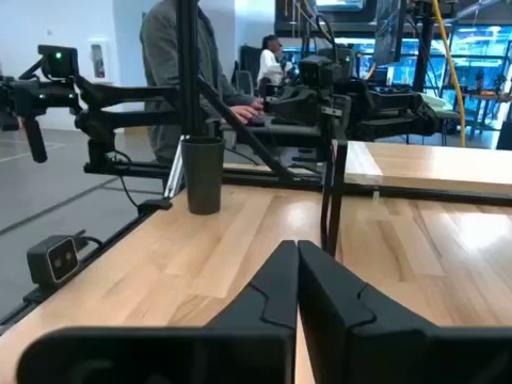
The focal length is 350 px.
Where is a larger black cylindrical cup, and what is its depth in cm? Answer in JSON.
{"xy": [202, 148], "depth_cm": 58.2}
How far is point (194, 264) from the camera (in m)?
0.469
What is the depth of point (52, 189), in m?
2.983
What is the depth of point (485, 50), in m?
4.238
